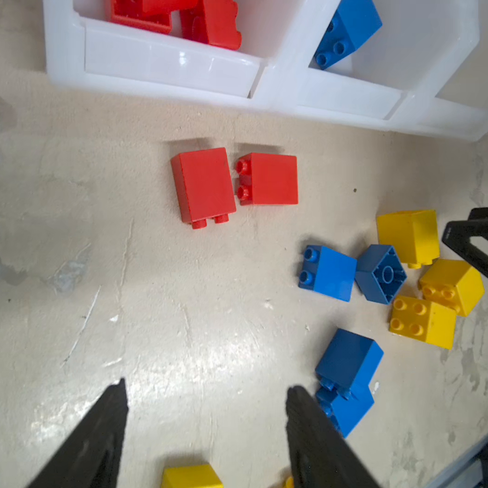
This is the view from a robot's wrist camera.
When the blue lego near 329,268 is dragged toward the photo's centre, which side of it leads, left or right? left
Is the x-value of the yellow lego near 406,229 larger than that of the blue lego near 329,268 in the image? yes
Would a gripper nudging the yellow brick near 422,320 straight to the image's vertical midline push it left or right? left
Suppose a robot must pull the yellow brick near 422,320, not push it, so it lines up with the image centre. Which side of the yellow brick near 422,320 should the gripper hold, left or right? left
